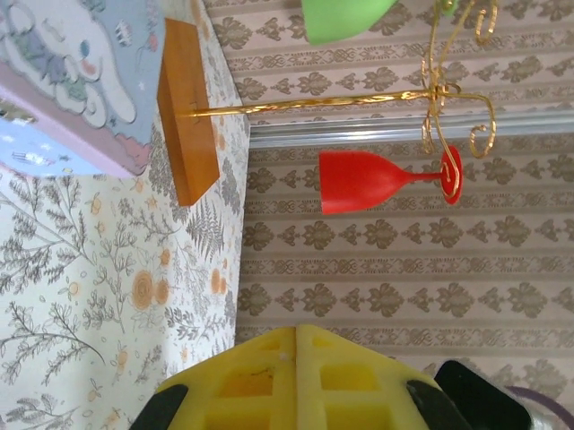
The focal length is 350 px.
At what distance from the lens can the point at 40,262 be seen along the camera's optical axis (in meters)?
0.229

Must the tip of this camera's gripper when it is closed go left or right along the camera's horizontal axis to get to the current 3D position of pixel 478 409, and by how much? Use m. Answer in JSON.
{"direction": "right", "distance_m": 0.080}

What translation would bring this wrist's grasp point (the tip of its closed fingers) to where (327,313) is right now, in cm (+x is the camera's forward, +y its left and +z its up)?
(61.5, -7.5, -16.5)

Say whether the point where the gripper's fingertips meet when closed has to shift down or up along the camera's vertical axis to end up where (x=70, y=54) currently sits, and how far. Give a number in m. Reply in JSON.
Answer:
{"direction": "up", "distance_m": 0.109}

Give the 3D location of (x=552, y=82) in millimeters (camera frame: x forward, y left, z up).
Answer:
(698, -529, 268)

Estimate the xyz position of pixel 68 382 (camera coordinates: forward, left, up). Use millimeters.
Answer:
(249, 160, -120)

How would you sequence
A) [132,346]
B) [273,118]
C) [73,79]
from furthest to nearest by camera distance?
[273,118] > [132,346] > [73,79]

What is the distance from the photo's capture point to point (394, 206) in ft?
2.550

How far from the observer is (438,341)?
666mm

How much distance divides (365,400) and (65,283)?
25.9 cm

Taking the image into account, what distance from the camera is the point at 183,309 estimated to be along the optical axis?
442 millimetres

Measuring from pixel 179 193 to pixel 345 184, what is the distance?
0.670 feet

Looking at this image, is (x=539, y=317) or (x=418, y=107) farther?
(x=418, y=107)

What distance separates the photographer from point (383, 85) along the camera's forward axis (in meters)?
0.721

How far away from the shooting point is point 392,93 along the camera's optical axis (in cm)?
40.3

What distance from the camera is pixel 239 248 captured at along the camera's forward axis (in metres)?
0.709

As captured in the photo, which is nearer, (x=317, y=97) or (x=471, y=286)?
(x=471, y=286)

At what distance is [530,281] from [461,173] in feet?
1.412

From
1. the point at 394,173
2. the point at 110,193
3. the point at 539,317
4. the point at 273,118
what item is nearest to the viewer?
the point at 110,193

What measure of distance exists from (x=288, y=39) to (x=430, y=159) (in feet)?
1.379

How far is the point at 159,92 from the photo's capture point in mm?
384

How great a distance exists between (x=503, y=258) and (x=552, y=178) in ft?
0.724

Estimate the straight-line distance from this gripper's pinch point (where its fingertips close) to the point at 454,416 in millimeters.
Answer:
47

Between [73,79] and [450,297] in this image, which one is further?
[450,297]

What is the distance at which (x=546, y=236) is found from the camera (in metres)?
0.713

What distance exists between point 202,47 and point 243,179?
290mm

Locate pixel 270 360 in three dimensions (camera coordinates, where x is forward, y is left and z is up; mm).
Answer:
(72, 4, -30)
